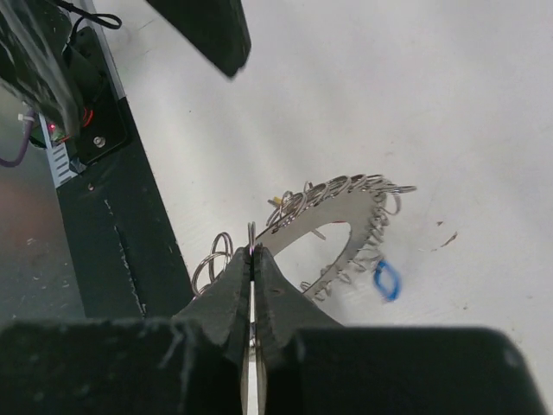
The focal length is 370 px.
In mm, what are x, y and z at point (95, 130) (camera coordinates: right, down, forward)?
(-223, -95, 446)

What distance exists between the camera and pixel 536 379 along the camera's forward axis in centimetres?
28.6

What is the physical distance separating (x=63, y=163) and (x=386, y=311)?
0.409 meters

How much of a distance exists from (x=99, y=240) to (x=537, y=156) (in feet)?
1.426

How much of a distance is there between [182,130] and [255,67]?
0.353 feet

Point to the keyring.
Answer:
(347, 207)

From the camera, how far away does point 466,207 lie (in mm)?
328

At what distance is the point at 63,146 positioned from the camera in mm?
459

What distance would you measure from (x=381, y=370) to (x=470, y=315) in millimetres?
321

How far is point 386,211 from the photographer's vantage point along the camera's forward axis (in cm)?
34.0

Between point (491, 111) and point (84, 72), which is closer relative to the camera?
point (491, 111)

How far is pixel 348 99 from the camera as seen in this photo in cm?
37.8

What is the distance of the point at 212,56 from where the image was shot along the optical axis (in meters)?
0.146

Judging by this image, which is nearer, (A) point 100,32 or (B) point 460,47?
(B) point 460,47

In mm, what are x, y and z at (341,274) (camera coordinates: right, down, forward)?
(57, 60, 335)

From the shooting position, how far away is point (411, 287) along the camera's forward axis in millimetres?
322

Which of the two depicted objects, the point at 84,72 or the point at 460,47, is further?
the point at 84,72

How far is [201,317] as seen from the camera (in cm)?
7.8
